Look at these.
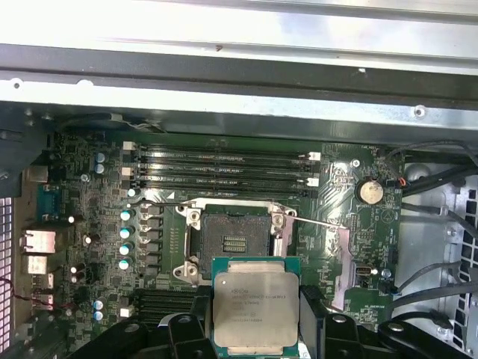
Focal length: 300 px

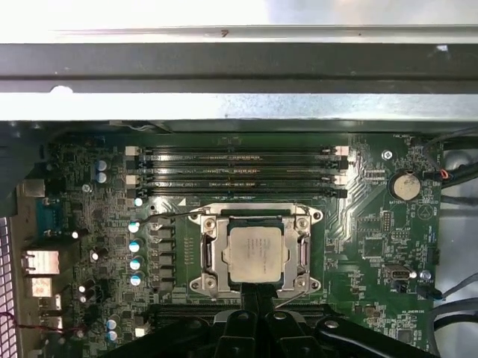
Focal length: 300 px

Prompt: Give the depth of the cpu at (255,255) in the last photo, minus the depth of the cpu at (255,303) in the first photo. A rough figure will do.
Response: 8 cm

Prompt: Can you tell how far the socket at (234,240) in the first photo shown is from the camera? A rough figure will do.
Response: around 25 cm

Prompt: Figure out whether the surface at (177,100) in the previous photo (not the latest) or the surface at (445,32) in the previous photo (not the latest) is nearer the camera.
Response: the surface at (177,100) in the previous photo (not the latest)

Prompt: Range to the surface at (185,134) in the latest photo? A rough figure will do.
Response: around 23 cm

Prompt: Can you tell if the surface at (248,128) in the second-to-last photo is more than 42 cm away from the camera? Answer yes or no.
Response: no

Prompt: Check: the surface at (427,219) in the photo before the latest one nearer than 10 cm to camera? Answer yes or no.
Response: no

